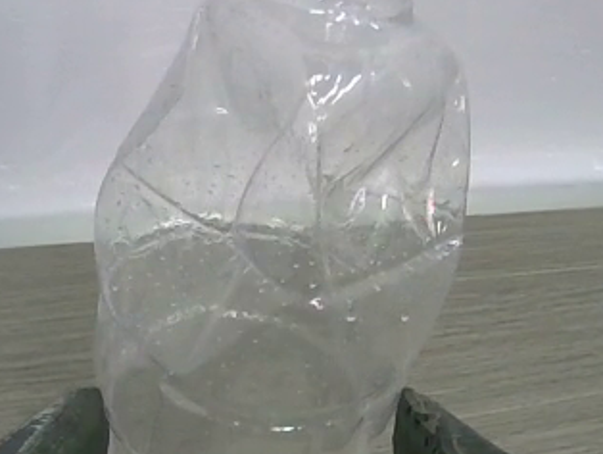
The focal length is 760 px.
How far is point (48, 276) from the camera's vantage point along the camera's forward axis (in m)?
0.317

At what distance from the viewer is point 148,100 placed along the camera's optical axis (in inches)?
13.53

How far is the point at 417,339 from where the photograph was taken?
0.320 metres

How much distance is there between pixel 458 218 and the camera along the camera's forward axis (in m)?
0.384

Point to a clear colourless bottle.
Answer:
(267,333)

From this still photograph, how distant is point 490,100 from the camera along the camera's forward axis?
0.396 meters

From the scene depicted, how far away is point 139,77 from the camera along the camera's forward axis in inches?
13.20

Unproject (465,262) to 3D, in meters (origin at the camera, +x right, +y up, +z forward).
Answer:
(0.077, -0.017, 0.361)

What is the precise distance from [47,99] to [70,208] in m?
0.055

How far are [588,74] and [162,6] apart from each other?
0.220 metres

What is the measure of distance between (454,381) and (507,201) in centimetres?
13.8

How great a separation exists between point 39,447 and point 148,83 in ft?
0.827

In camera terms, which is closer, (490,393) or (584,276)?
(490,393)

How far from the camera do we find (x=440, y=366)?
0.310 meters

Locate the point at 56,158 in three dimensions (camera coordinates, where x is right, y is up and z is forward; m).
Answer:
(-0.113, 0.031, 0.348)

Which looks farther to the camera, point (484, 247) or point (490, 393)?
point (484, 247)

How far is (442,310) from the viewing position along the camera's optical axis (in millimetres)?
335

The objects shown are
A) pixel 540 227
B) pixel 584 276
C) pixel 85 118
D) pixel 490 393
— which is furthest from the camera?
pixel 540 227
